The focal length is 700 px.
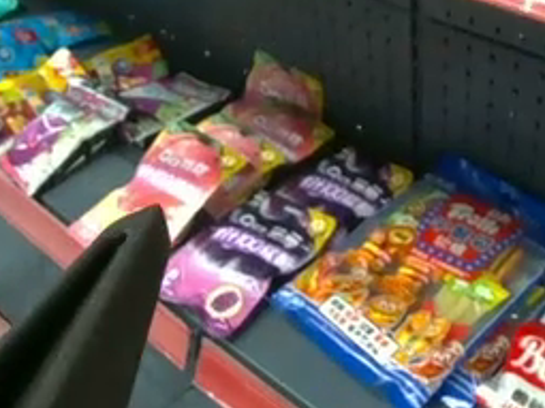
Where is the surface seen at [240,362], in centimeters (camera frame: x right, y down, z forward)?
(-2.4, 13.3, 59.1)

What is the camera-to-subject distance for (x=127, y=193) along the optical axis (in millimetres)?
738

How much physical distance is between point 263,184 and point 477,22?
26.9 cm

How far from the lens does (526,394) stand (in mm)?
474

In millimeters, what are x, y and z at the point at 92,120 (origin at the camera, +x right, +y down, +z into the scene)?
(-192, -90, 827)

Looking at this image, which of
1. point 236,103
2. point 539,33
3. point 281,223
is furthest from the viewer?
point 236,103

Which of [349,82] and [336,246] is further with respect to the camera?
[349,82]

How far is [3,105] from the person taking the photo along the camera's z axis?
900 millimetres

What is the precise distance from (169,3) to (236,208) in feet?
1.165

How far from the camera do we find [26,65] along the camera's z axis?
0.979 meters

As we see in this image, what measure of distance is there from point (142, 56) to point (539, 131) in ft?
1.841

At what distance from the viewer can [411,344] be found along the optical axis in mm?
527

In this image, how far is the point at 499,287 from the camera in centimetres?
55.6

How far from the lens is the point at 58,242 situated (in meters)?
0.760

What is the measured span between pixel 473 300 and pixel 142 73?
1.857 feet

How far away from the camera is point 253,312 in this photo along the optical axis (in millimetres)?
613

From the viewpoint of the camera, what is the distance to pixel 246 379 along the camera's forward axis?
22.54 inches

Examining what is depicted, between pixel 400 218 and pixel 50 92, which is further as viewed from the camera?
pixel 50 92

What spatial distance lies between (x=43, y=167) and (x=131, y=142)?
0.096m

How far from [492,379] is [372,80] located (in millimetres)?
346

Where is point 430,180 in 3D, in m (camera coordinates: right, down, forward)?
(0.154, -0.022, 0.666)

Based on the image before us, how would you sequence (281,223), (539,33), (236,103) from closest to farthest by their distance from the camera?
(539,33) → (281,223) → (236,103)

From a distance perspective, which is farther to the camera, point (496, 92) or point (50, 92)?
point (50, 92)
